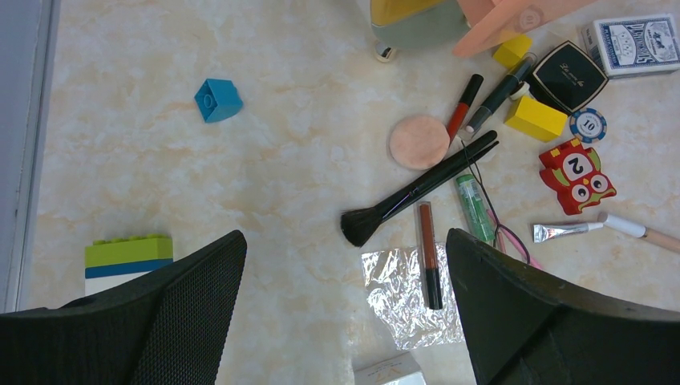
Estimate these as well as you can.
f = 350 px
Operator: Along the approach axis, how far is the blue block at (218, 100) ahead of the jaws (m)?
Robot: 0.201 m.
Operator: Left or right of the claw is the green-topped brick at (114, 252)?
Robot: Left.
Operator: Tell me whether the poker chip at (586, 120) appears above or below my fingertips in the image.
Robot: Above.
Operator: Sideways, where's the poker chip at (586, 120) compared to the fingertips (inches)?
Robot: Right: 10.3 in.
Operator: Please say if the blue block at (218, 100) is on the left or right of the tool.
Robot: Left.
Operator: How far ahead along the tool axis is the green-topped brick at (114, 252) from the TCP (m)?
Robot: 0.075 m.
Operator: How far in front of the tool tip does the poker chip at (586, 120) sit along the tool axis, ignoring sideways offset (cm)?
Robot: 21.8 cm.
